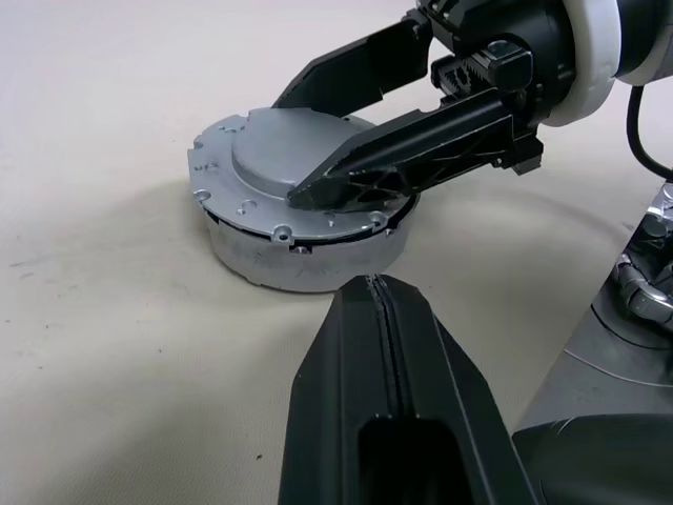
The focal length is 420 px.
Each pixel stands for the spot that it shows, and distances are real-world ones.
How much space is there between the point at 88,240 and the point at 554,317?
187mm

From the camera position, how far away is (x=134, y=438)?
0.111 meters

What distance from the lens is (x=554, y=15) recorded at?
0.399 feet

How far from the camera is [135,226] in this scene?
0.561 feet

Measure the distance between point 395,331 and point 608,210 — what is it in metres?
0.209

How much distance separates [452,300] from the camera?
163 mm

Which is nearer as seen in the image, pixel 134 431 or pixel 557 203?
pixel 134 431

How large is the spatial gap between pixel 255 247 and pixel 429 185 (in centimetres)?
6.1

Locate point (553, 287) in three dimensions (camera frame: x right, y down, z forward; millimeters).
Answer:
(93, 14, 177)

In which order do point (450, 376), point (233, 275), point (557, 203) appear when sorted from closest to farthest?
1. point (450, 376)
2. point (233, 275)
3. point (557, 203)

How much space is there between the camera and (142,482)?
0.104 meters

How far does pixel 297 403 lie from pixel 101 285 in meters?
0.114

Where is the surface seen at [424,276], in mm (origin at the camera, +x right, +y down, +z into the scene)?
(36, 9, 169)

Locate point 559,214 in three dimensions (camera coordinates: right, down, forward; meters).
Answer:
(0.117, -0.021, 0.216)

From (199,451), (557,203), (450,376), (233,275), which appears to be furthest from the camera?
(557,203)

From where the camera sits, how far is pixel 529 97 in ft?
0.413

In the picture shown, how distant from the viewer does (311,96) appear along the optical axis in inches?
6.83

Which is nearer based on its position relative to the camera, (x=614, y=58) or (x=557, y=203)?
(x=614, y=58)

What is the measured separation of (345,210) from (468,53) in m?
0.062

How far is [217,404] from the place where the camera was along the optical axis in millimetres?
122

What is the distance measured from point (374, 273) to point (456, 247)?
45mm

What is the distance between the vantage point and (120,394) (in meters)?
0.119

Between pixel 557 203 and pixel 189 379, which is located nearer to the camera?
pixel 189 379
